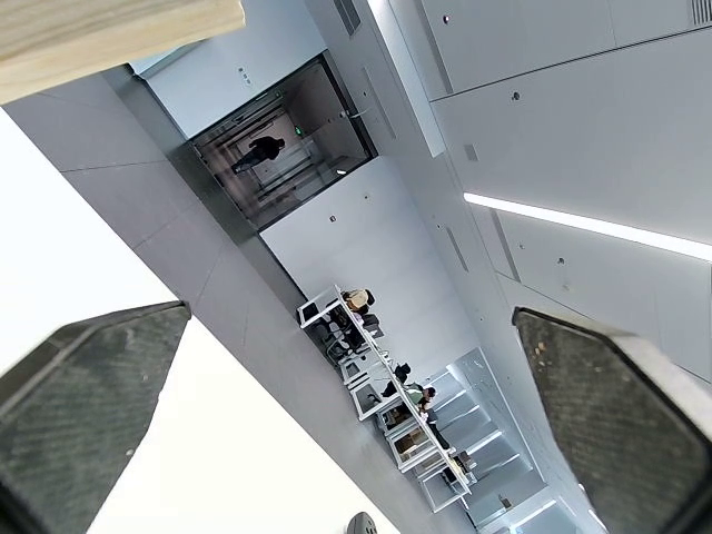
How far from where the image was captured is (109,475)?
0.068 m

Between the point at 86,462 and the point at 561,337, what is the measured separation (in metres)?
0.098

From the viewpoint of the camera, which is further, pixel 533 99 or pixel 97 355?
pixel 533 99

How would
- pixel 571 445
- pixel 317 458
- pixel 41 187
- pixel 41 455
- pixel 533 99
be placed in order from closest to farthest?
pixel 41 455, pixel 571 445, pixel 41 187, pixel 317 458, pixel 533 99

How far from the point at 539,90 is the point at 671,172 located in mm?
875

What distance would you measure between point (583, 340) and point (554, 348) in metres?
0.010

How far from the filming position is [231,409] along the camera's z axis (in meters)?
0.418

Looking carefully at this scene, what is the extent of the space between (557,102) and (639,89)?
0.474 metres

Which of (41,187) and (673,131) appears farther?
(673,131)

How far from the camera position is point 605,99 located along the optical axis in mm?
1729

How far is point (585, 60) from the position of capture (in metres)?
1.714

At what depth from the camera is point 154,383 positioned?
0.271 feet

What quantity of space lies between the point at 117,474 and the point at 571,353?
99mm

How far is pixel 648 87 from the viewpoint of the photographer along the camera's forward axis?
4.994 ft

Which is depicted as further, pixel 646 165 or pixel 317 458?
pixel 646 165

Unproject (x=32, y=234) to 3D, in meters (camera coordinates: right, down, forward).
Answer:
(-0.277, -0.047, 0.289)

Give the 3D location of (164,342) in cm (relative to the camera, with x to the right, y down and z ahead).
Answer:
(-4.8, 1.4, 8.6)

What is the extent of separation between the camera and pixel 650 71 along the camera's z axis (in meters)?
1.477

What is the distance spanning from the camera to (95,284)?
32.5 cm

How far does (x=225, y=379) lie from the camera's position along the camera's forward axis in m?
0.447

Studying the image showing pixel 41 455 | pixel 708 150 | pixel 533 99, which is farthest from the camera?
pixel 533 99

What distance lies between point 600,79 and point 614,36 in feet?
0.660

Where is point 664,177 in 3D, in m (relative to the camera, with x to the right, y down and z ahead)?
(1.553, -0.553, 1.676)
